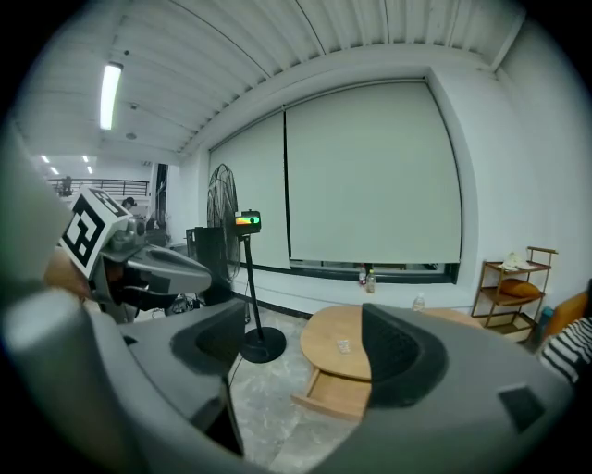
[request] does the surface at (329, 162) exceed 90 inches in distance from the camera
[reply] no
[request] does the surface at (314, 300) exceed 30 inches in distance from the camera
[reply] yes
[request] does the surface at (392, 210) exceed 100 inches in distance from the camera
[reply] no
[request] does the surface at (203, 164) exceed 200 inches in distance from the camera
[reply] no
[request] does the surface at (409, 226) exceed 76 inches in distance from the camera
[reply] no
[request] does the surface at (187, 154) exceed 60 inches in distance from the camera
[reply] yes
